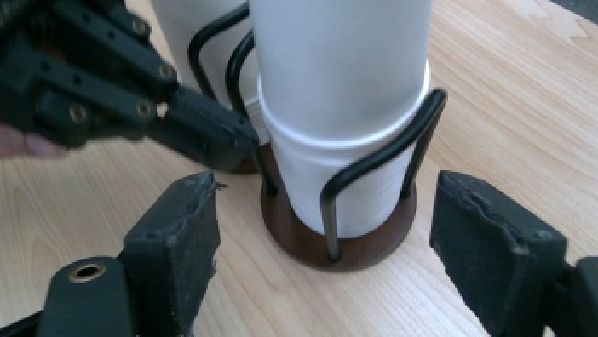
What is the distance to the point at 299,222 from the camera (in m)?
0.249

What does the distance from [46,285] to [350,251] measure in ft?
0.717

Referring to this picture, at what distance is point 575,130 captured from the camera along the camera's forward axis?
0.271m

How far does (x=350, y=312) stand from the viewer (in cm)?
22.8

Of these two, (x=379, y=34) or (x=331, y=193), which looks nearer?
(x=379, y=34)

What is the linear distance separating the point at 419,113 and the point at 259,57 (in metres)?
0.065

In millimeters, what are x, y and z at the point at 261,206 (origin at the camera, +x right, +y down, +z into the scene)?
(-26, 27, 260)

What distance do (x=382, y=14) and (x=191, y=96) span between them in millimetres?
83

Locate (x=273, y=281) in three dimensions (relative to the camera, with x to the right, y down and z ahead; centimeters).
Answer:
(-1.7, 7.5, 24.3)

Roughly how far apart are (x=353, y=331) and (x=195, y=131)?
0.507 ft

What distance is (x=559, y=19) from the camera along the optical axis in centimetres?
32.3

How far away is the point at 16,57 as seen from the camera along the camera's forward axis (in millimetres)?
122

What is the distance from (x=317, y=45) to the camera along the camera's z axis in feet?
0.383

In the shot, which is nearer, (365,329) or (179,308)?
(179,308)

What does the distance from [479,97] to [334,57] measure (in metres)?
0.221

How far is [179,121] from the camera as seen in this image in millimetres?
145

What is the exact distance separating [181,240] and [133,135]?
0.281ft

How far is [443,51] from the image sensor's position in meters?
0.322

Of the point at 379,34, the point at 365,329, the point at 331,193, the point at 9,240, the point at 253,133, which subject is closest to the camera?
the point at 379,34

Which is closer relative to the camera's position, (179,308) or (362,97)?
(179,308)

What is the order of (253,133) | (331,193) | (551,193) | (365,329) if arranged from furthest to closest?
1. (551,193)
2. (365,329)
3. (253,133)
4. (331,193)

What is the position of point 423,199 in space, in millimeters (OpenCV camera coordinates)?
(87, 22, 258)

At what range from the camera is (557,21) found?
32.3 cm
